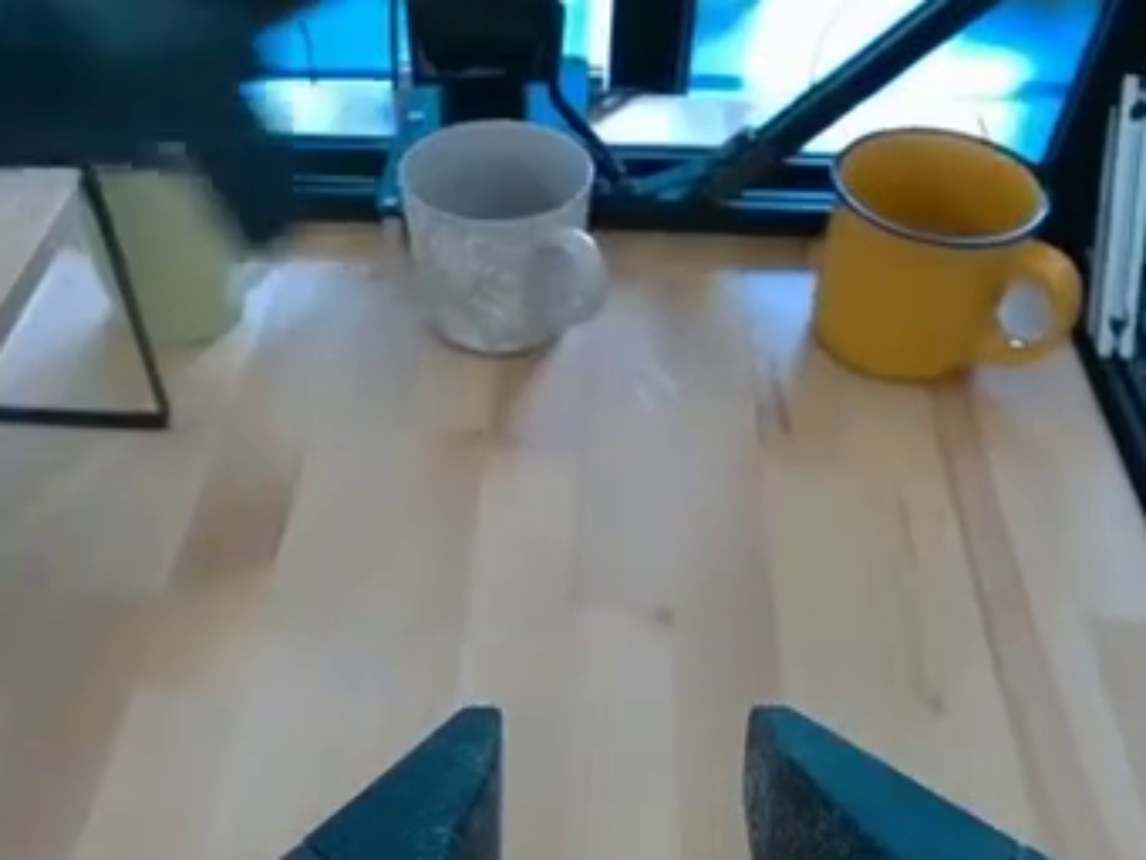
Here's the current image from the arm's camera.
1. From the camera's view, does the amber-yellow mug seen at (948,295) sit to the right or to the left of the grey-beige patterned coffee mug seen at (497,173)?
right
2. Is a finger opening of 90mm wide enough for the amber-yellow mug seen at (948,295)? Write 1 for yes and 0 for no.
0
3. Is the grey-beige patterned coffee mug seen at (497,173) over 130mm wide? Write 1 for yes and 0 for no.
0
